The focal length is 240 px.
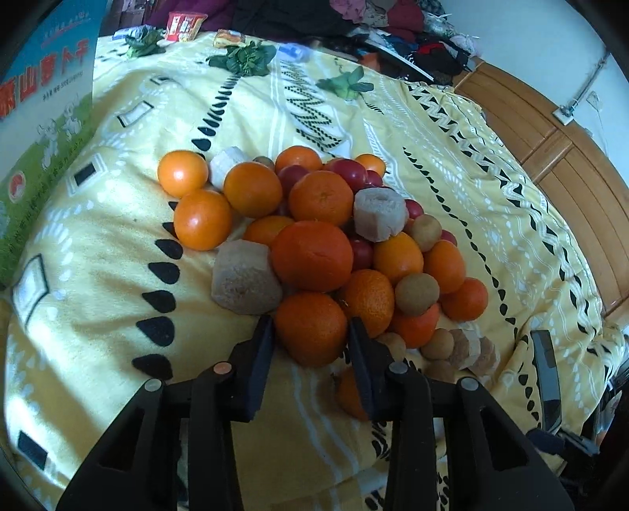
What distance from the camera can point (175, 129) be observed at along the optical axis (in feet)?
0.54

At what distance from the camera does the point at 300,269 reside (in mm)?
112

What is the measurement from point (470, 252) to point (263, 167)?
25.2cm

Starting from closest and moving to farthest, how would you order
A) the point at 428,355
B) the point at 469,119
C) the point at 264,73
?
the point at 428,355
the point at 264,73
the point at 469,119

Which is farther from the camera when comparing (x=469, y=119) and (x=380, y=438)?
(x=469, y=119)

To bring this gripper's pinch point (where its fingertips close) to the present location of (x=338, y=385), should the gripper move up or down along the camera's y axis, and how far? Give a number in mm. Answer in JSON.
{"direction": "down", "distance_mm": 29}

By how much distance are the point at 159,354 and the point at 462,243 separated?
0.998 feet

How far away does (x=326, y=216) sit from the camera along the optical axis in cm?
14.4

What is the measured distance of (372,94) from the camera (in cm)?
59.1

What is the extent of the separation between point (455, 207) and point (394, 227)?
248mm

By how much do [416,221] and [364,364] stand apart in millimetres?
119

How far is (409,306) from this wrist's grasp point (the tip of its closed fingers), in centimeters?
5.6

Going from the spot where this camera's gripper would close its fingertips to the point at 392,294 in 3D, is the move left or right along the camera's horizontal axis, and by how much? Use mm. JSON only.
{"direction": "right", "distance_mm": 46}

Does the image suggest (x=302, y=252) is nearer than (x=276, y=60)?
Yes

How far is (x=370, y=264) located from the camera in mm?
156

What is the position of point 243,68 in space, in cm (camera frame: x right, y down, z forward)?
(-13.0, -36.1, 32.7)

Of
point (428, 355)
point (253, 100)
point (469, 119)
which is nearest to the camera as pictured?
point (428, 355)

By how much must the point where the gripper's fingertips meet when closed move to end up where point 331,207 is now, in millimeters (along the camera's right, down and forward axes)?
(11, -68, 12)

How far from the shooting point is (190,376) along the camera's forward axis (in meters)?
0.09

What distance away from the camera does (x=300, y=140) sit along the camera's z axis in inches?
8.77

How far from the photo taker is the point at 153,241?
0.388 feet

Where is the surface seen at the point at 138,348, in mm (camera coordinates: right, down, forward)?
(-72, 35, 76)

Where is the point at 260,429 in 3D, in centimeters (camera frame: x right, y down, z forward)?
(-2.3, 7.1, 8.3)

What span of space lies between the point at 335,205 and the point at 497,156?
2.500 ft

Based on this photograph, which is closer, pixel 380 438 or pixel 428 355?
pixel 380 438

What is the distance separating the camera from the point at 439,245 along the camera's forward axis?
0.534 feet

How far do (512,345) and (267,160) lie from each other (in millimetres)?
310
